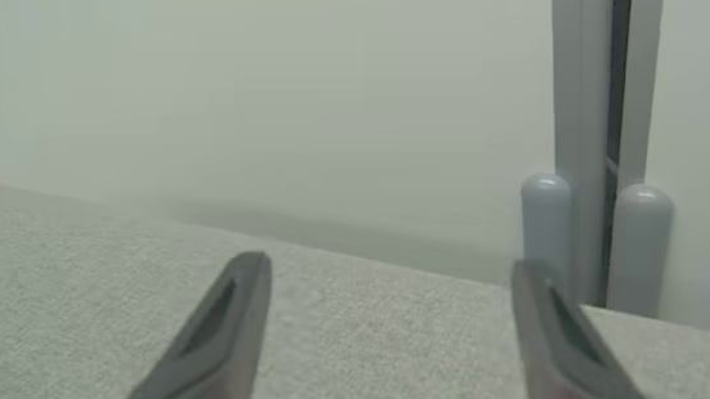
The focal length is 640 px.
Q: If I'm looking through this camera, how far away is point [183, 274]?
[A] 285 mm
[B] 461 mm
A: A
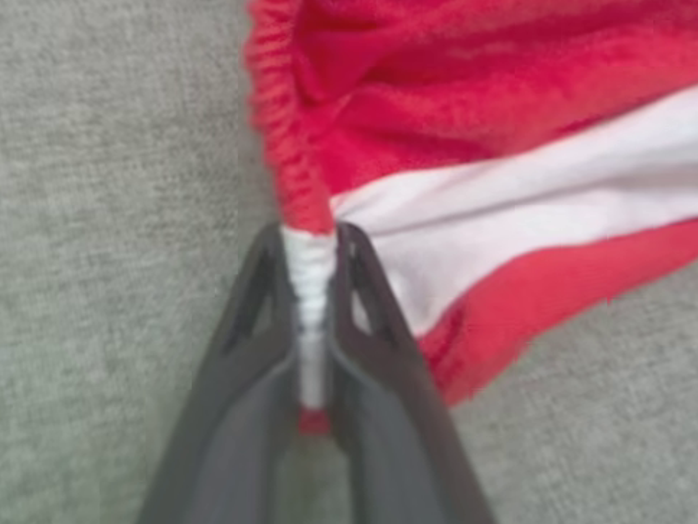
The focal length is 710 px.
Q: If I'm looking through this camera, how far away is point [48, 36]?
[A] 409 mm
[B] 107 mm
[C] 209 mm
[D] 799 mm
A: B
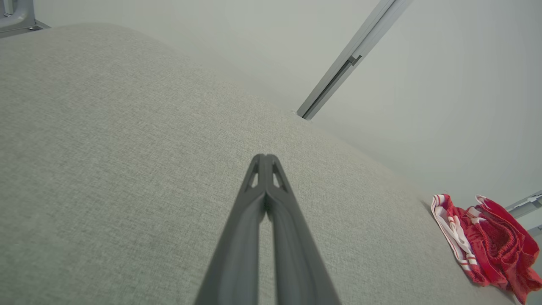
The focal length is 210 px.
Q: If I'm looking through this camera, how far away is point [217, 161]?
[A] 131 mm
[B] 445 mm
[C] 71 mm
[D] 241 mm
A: D
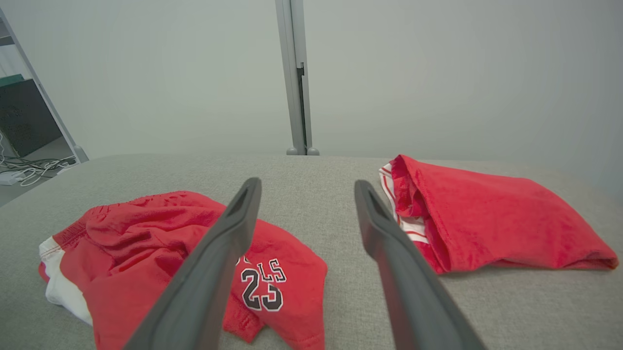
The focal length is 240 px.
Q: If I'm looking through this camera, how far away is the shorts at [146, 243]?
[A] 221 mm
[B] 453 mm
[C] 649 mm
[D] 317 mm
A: A
